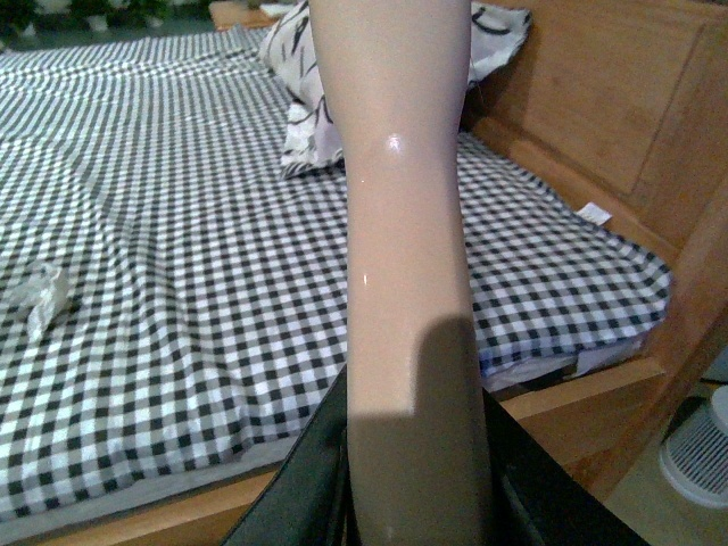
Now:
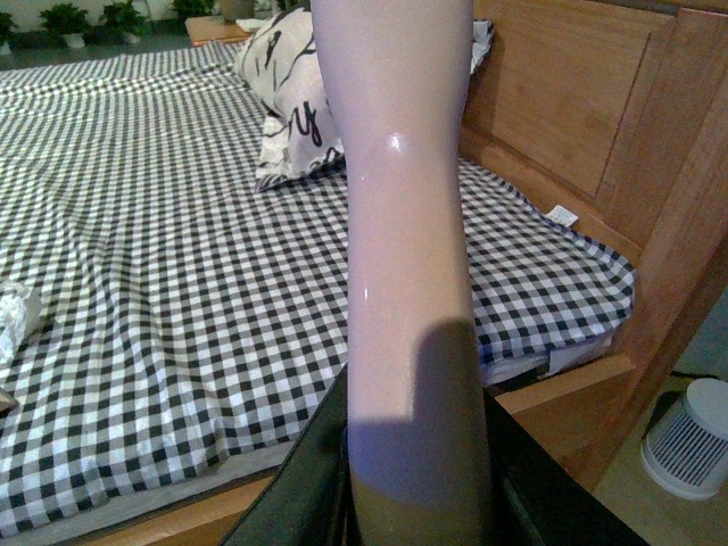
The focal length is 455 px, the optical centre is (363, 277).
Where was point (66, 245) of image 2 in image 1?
[92, 227]
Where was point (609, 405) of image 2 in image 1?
[634, 409]
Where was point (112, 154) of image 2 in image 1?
[137, 137]
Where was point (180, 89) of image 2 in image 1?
[204, 73]
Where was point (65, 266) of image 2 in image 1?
[91, 248]
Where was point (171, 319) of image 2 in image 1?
[196, 304]
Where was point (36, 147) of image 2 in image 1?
[63, 128]
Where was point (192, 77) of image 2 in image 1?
[217, 62]
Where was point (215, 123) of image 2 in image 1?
[240, 109]
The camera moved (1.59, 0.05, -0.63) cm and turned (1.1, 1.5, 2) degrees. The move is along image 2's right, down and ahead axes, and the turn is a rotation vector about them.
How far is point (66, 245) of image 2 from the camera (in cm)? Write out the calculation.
Same point in image 1: (92, 227)
Lens distortion: small
Corrected for the turn = (92, 227) rotated by (-1.1, -1.5, -2) degrees = (75, 245)
Shift in x = 75 - 66 = 9 px, too small to triangulate
Depth: about 58.0 cm
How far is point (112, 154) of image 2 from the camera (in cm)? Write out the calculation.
Same point in image 1: (137, 137)
Lens distortion: small
Corrected for the turn = (137, 137) rotated by (-1.1, -1.5, -2) degrees = (119, 153)
Shift in x = 119 - 112 = 7 px, too small to triangulate
Depth: about 80.9 cm
